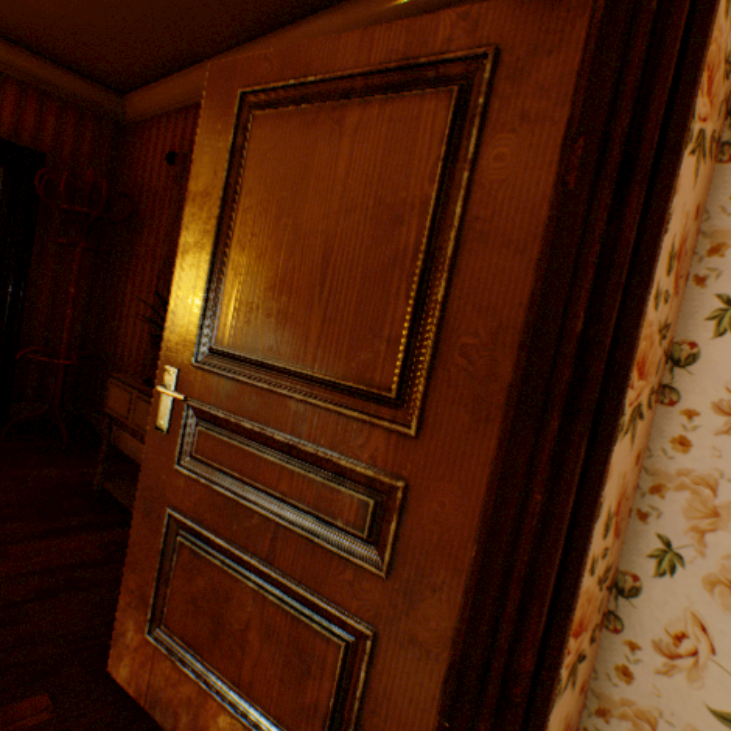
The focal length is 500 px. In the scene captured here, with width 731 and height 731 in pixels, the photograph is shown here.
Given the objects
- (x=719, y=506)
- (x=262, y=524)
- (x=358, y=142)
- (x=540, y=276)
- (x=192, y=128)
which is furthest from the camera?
(x=192, y=128)

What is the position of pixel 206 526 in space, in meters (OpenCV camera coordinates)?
(-0.52, 0.52, 1.60)

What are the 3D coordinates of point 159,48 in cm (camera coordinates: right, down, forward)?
(-154, -235, 362)

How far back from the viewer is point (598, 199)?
1097 mm

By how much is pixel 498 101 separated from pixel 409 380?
2.20ft

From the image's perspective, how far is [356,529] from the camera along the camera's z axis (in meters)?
1.28

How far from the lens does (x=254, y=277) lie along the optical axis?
153 cm

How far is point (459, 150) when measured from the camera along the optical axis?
3.92 feet

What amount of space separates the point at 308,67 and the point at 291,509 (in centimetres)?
129

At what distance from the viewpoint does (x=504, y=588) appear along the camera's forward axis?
3.81 ft

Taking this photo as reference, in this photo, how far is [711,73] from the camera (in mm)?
1432

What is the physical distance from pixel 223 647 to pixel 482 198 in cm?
149

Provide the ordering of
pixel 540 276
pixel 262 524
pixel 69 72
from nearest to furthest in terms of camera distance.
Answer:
pixel 540 276
pixel 262 524
pixel 69 72

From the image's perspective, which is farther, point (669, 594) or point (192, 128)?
point (192, 128)

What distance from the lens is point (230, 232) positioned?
5.23 ft

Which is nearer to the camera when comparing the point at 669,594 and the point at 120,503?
the point at 669,594

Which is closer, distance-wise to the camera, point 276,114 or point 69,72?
point 276,114

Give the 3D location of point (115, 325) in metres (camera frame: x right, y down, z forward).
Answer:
(-2.39, -0.38, 4.64)

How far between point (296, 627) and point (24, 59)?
4.98 m

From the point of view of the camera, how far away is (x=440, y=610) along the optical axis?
1160 mm

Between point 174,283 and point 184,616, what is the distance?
1134mm

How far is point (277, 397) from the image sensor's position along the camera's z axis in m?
1.46

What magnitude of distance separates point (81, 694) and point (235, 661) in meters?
0.70
